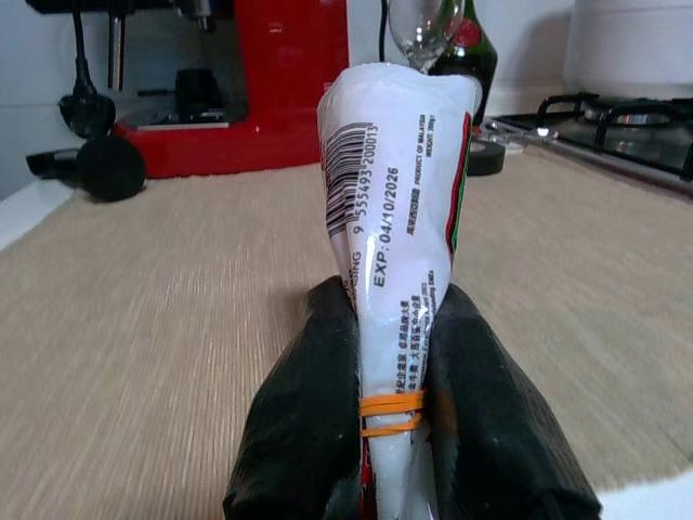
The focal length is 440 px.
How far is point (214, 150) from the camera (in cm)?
37.8
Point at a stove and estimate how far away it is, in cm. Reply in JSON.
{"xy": [636, 129], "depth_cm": 45.2}
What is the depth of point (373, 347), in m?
0.073
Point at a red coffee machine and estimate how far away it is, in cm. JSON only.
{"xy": [295, 53], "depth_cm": 37.1}
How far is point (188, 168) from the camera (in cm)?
37.9
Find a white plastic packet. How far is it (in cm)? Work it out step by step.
Position in the image: (393, 124)
Edge pixels: (327, 223), (454, 240)
Apparent size = √((454 - 327)² + (240 - 223)²) = 128 px
Real size ≈ 2.6 cm
Depth = focal length × real size / apparent size = 440 × 2.6 / 128 = 8.9 cm
